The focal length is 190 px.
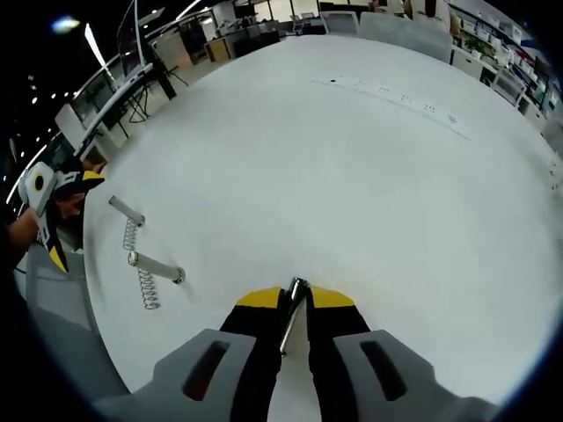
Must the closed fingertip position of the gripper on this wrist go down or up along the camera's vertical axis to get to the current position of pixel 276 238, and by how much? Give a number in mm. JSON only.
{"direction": "up", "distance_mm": 36}

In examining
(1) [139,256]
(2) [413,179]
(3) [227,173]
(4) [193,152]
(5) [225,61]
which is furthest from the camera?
(5) [225,61]

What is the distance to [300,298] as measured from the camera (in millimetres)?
113

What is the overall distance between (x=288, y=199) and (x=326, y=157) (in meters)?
0.060

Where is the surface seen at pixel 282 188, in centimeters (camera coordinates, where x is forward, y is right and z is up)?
(17.2, -0.6, 1.7)

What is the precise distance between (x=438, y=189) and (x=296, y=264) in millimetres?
154

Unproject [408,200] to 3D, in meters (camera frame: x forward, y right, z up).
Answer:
(0.143, 0.107, 0.006)

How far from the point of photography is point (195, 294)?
0.440ft

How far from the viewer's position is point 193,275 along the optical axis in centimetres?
14.3

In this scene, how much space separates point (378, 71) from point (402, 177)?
1.041 ft

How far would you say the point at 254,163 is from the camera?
19.7 centimetres

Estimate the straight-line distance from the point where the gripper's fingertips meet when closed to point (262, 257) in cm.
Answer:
3.7

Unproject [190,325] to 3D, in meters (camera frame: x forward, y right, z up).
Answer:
(0.119, -0.084, -0.102)

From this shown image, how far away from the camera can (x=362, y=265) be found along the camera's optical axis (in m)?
0.125

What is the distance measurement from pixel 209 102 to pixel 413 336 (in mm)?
477

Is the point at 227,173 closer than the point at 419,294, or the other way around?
the point at 419,294

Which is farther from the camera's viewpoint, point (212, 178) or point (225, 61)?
point (225, 61)

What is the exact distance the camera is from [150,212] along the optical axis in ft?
0.638

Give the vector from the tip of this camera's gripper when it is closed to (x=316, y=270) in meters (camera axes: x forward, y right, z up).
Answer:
(0.004, 0.016, 0.016)

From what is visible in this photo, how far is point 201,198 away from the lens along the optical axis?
18.7 cm

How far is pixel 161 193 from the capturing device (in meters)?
0.207

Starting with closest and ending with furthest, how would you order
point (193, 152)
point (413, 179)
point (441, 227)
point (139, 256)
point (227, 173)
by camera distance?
point (139, 256) → point (441, 227) → point (413, 179) → point (227, 173) → point (193, 152)

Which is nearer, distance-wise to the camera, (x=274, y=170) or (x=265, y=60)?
(x=274, y=170)

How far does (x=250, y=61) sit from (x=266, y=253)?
2.018 ft

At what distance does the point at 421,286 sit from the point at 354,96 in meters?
0.270

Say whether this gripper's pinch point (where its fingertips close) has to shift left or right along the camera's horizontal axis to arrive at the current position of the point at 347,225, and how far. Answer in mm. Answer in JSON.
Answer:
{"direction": "right", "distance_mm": 43}

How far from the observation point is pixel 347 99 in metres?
0.238
